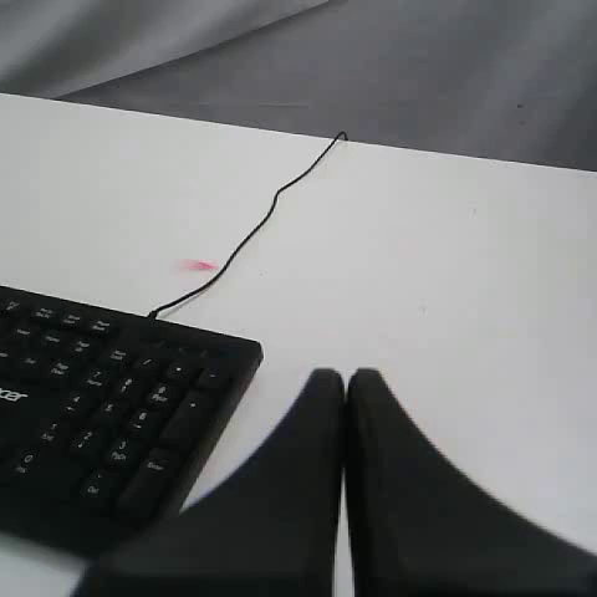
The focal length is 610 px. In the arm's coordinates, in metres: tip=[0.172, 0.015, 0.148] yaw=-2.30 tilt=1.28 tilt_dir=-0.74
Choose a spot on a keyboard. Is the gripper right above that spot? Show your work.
Keyboard: at (78, 398)
Spot straight below the gripper: below the image
Offset right in the image ≈ -0.129 m
Offset up in the image ≈ 0.143 m
Image right, in the arm's axes = (cos(yaw), sin(yaw)) = (cos(-2.30), sin(-2.30)) = (-0.666, -0.746)
Image up, in the arm's axes = (-sin(yaw), cos(yaw)) = (0.746, -0.666)
Move = offset right × image right + offset up × image up = -0.129 × (-0.666, -0.746) + 0.143 × (0.746, -0.666) = (0.193, 0.001) m
Target = tip + move = (0.172, 0.015) + (0.193, 0.001) = (0.365, 0.016) m
Length of the move = √(0.193² + 0.001²) = 0.193 m
Lined up (within 0.02 m)? 0.193 ≥ 0.02, so no
